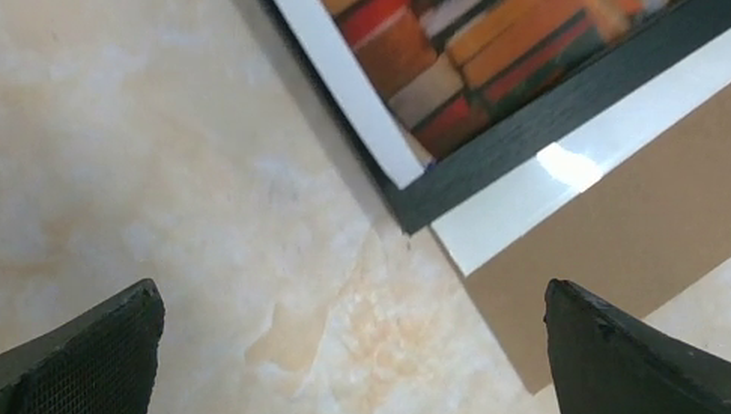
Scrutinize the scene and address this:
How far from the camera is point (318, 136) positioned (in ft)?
0.94

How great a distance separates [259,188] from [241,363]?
0.260ft

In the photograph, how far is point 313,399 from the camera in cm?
29.9

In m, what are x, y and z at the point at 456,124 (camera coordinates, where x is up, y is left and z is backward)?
(0.037, -0.040, -0.289)

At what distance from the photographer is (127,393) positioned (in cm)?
12.4

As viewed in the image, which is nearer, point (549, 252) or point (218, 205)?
point (218, 205)

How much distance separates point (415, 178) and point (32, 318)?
0.573 ft

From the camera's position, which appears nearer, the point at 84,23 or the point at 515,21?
the point at 84,23

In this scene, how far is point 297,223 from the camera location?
29.0 cm

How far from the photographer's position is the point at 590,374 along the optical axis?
0.12 m

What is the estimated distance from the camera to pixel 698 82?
12.41 inches

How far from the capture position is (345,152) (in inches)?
11.45

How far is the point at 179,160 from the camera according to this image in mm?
279

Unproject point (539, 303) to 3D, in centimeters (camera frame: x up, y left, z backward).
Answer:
(-4.6, -8.3, -31.2)

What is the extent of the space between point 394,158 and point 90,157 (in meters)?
0.13

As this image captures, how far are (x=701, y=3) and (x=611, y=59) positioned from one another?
5.0 cm

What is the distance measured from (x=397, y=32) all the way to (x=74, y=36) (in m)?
0.14

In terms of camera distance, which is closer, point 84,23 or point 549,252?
point 84,23

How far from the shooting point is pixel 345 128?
0.926 feet

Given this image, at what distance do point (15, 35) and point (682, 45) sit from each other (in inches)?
11.31

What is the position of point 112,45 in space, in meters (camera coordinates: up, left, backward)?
(0.067, 0.106, -0.271)
